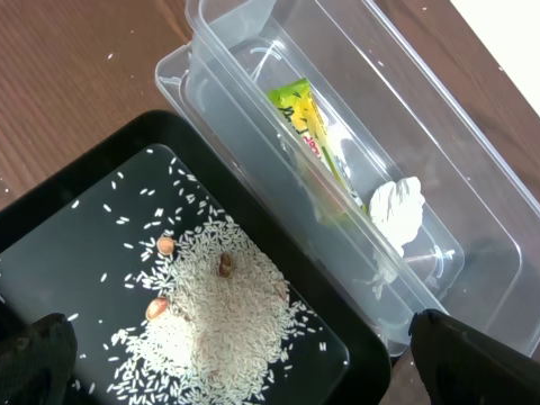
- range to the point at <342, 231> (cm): 27.3
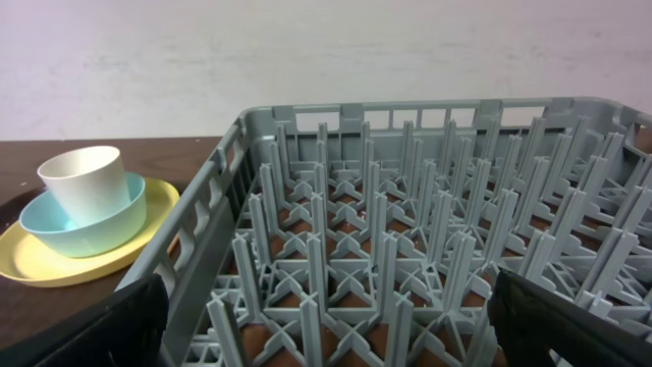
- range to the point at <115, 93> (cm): 60.8
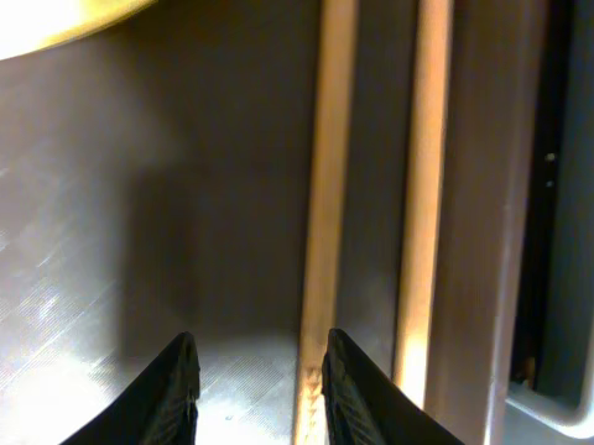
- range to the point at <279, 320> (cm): 10.8
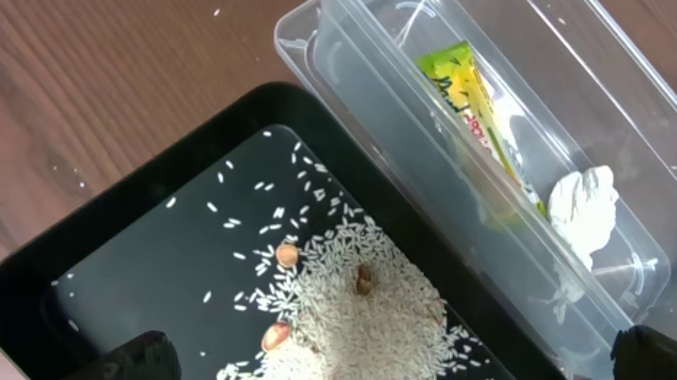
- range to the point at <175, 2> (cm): 32.6
